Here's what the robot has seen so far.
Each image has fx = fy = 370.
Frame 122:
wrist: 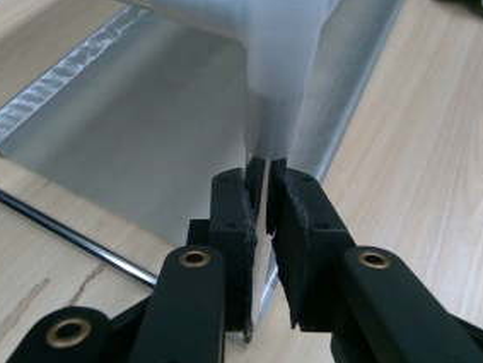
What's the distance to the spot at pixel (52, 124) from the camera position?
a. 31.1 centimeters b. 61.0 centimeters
a. 31.1 centimeters

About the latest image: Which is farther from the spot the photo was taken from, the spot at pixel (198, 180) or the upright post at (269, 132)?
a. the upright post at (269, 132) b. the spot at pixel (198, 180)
b. the spot at pixel (198, 180)

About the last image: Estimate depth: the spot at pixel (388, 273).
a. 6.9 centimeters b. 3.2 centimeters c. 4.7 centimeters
a. 6.9 centimeters

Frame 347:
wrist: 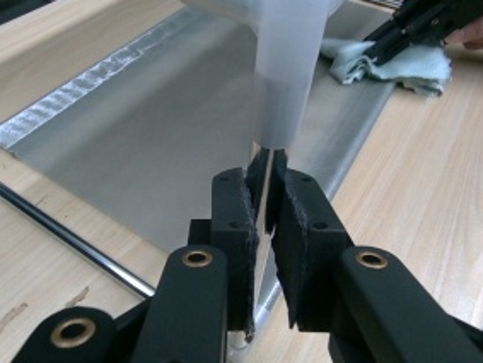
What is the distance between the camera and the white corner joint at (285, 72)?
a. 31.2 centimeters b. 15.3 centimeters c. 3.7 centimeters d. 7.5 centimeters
d. 7.5 centimeters

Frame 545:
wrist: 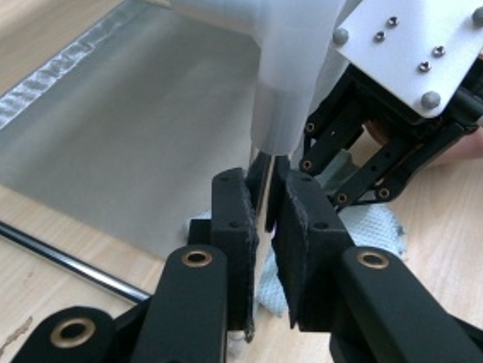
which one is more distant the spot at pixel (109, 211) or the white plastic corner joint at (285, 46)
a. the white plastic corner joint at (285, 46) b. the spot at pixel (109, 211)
b. the spot at pixel (109, 211)

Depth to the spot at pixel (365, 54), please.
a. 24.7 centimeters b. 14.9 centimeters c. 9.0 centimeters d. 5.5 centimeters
b. 14.9 centimeters

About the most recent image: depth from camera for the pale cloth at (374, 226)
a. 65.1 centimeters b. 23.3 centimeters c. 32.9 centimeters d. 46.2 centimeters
b. 23.3 centimeters

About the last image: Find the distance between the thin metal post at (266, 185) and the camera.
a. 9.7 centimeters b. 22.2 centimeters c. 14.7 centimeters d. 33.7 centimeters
a. 9.7 centimeters

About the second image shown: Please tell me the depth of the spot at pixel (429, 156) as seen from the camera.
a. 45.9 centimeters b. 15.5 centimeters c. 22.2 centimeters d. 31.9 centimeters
d. 31.9 centimeters

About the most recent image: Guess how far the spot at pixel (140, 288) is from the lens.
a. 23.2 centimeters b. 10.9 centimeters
a. 23.2 centimeters

